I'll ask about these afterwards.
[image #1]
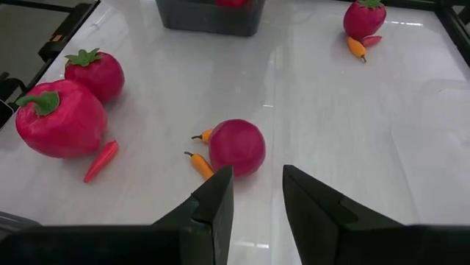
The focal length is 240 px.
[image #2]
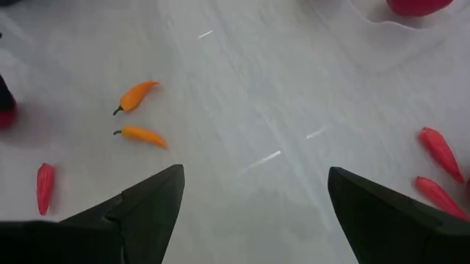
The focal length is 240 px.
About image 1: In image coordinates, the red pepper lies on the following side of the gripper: left.
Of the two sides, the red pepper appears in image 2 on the right.
